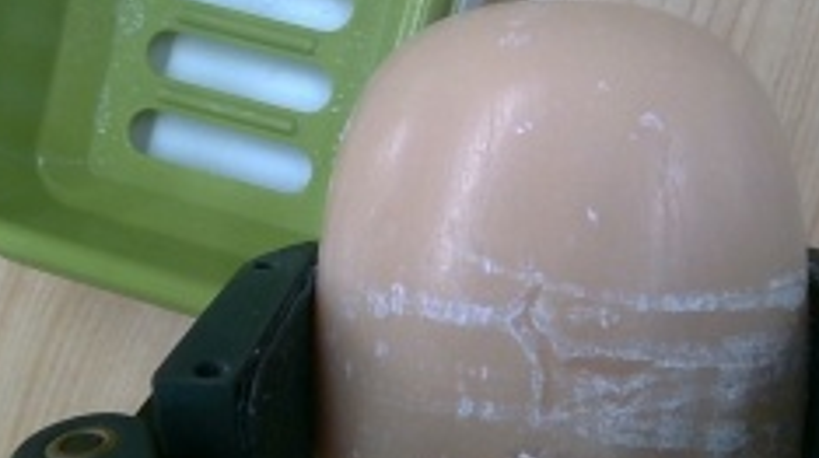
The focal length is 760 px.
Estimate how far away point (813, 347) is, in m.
0.08
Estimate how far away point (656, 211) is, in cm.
7.1
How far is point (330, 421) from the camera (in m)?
0.08
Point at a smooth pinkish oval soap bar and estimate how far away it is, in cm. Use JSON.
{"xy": [561, 263], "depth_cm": 7.1}
